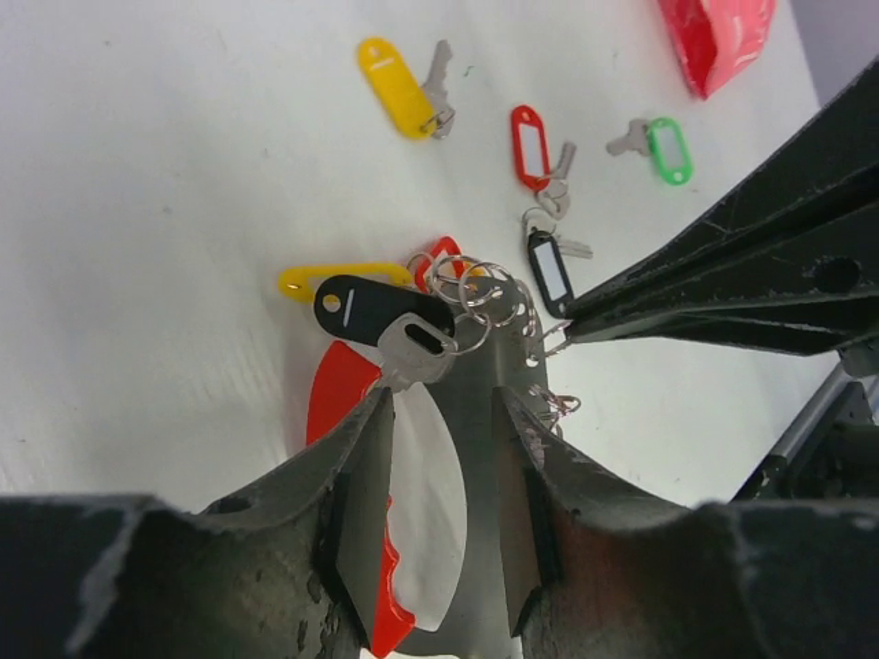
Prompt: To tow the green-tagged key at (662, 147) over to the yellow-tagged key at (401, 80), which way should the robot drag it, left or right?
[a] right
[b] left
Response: [b]

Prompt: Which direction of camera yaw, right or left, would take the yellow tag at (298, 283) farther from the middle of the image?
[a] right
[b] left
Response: [a]

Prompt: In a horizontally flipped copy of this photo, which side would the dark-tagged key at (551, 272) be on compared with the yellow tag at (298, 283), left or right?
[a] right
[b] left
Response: [b]

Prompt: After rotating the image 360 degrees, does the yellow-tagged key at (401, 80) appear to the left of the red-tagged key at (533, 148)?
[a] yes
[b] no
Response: [a]

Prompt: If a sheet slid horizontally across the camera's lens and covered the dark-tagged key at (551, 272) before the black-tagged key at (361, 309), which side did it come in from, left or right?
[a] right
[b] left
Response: [a]

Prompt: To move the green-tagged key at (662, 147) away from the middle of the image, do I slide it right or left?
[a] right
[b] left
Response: [a]

